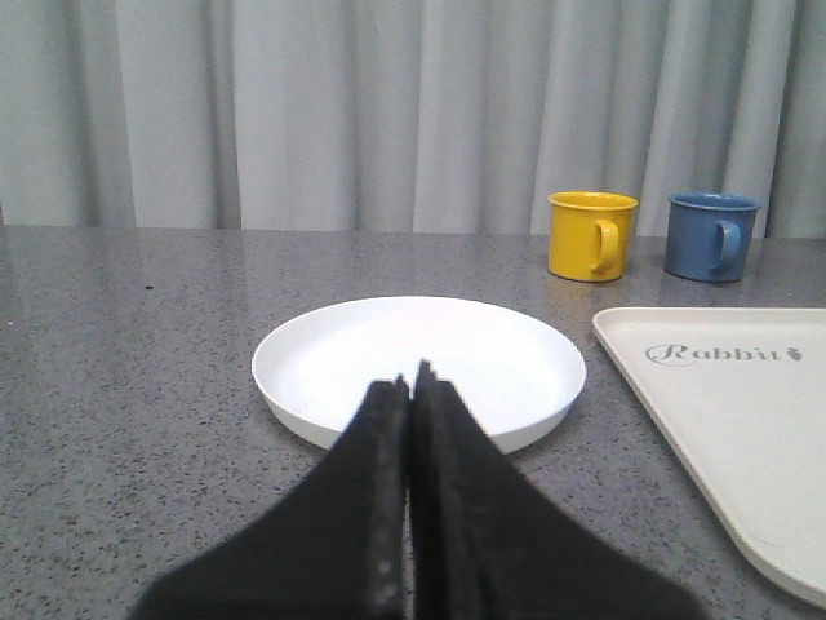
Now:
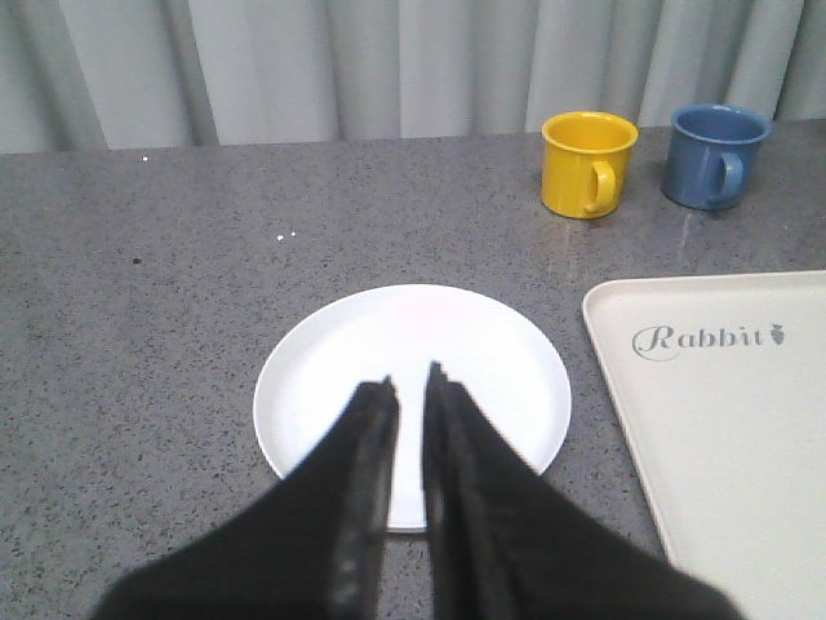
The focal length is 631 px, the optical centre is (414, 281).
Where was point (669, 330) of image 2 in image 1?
[682, 347]
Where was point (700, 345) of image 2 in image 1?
[716, 358]
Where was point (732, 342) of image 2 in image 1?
[748, 358]
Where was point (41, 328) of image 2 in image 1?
[43, 322]
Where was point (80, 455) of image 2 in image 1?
[60, 403]
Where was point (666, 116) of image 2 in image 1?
[662, 227]
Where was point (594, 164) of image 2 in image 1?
[597, 222]
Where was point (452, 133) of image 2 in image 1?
[461, 231]
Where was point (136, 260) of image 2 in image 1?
[148, 287]
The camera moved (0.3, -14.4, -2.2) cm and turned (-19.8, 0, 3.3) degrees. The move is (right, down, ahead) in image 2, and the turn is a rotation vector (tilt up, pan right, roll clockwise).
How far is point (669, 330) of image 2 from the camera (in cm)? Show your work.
In image 1: (682, 347)
Lens distortion: small
With the camera's turn undone = (682, 347) rotated by (19.8, 0, -3.3) degrees = (687, 109)
Disparity in y = 109 - 330 = -221 px
Pixels from centre = 109 - 281 = -172 px
Depth = (focal length * move down - pixels from centre * move ahead) / disparity = (631 * (-14.4) - (-172) * (-2.2)) / (-221) = (-9086.4 - 378.4) / (-221) = -9464.8 / (-221) = 42.8 cm
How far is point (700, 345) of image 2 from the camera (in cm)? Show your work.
In image 1: (716, 358)
Lens distortion: small
With the camera's turn undone = (716, 358) rotated by (19.8, 0, -3.3) degrees = (721, 119)
Disparity in y = 119 - 345 = -226 px
Pixels from centre = 119 - 281 = -162 px
Depth = (focal length * move down - pixels from centre * move ahead) / disparity = (631 * (-14.4) - (-162) * (-2.2)) / (-226) = (-9086.4 - 356.4) / (-226) = -9442.8 / (-226) = 41.8 cm
